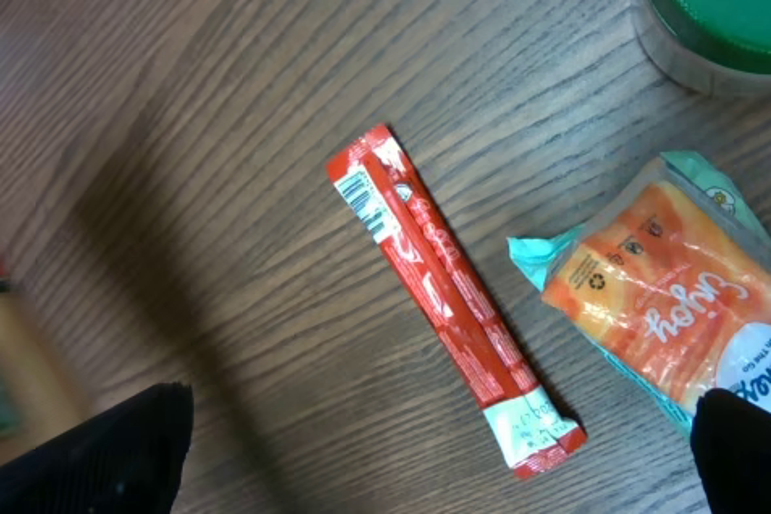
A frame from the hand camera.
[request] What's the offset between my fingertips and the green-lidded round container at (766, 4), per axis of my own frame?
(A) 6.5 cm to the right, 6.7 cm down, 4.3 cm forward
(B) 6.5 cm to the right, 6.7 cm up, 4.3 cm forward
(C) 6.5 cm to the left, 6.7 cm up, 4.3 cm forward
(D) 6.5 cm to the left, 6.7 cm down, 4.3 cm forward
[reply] (B) 6.5 cm to the right, 6.7 cm up, 4.3 cm forward
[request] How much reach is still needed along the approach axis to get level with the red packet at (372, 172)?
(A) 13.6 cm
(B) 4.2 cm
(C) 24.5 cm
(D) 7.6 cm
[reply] (A) 13.6 cm
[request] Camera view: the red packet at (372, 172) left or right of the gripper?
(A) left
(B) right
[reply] (A) left
